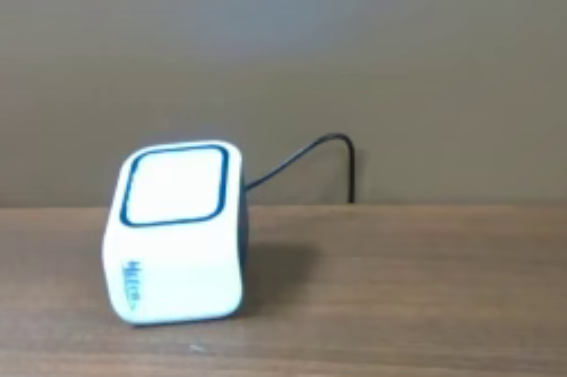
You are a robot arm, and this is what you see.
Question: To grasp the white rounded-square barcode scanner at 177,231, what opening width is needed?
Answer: 9.3 cm

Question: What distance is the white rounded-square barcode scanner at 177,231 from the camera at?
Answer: 48.2 cm

